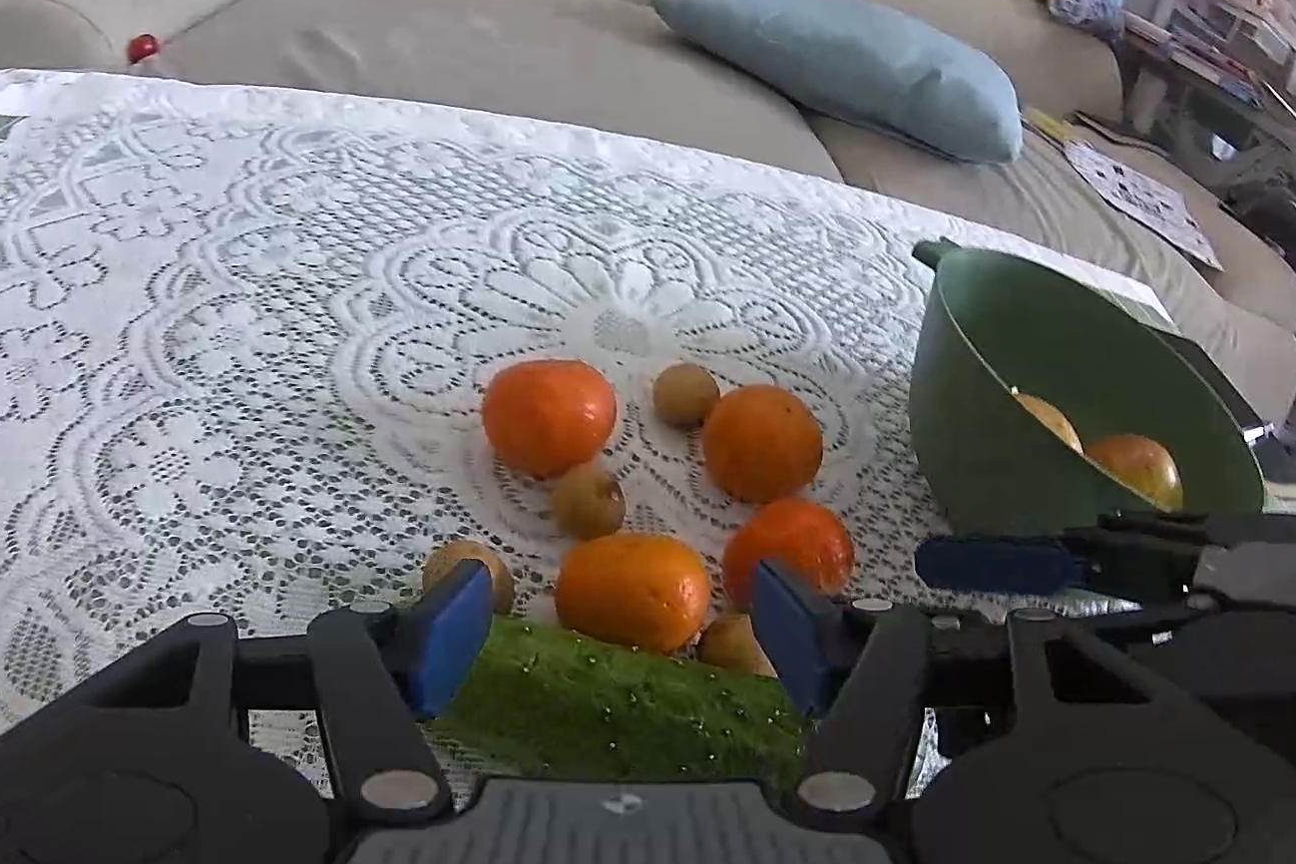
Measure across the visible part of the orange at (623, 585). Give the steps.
True size ≈ 4.5 cm
Opposite edges: (558, 571), (711, 606)
Apparent size = √((711 - 558)² + (606 - 571)²) = 157 px
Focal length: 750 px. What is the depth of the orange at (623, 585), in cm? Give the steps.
Depth = focal length · true size / apparent size = 750 · 4.5 / 157 = 21.5 cm
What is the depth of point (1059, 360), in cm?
37.0
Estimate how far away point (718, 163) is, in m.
0.57
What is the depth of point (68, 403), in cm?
23.2
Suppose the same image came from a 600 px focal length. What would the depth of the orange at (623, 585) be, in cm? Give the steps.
Depth = focal length · true size / apparent size = 600 · 4.5 / 157 = 17.2 cm
